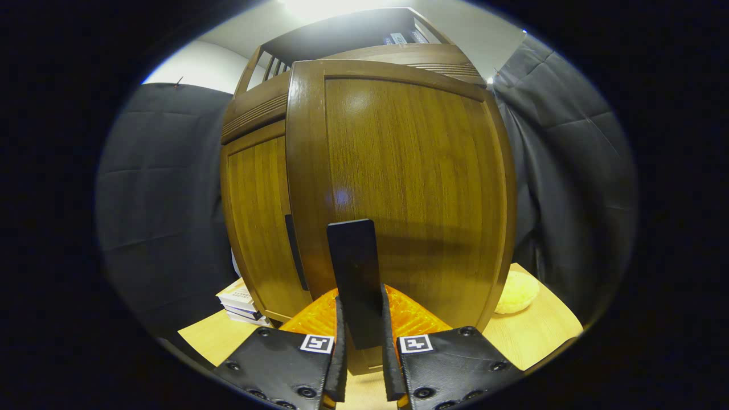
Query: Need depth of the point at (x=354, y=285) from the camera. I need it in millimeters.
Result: About 114 millimeters from the camera.
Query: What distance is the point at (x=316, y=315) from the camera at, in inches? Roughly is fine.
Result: Roughly 4 inches.
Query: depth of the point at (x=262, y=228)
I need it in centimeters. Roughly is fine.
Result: The camera is 30 centimeters from the point at (x=262, y=228).
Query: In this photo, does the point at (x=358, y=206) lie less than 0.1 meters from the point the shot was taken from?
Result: No.
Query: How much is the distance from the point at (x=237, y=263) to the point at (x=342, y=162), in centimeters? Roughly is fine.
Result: They're about 39 centimeters apart.
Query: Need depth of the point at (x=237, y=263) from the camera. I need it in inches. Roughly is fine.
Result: Depth: 13 inches.
